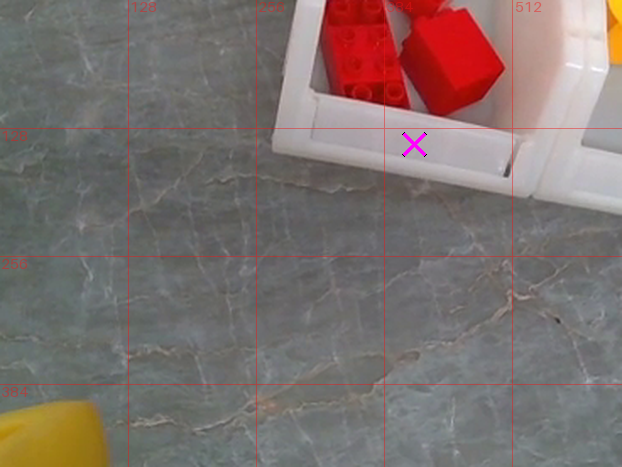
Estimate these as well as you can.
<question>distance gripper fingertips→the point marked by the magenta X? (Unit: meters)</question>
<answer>0.198</answer>
